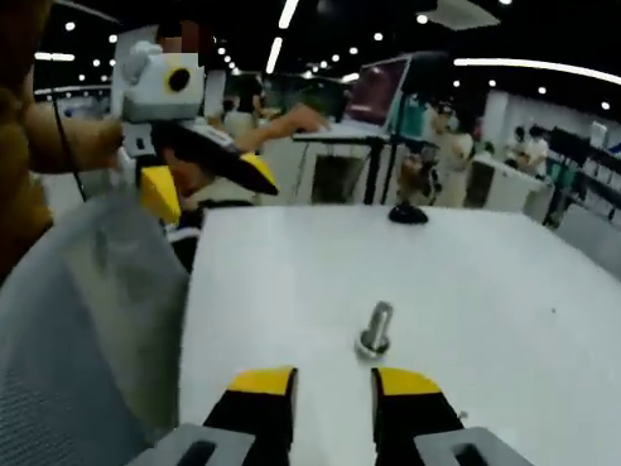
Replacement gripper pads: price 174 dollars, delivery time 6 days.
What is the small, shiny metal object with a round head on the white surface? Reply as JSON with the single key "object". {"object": "bolt"}
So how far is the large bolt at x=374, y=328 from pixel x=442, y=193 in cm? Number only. 219.8
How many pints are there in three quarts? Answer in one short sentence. There are six pints in three quarts.
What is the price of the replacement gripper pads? The replacement gripper pads cost 174 dollars.
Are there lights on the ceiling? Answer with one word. Yes
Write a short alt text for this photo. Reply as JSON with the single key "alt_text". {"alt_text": "A robot gripper's view of a white table in a busy indoor room, with another gripper held at the left."}
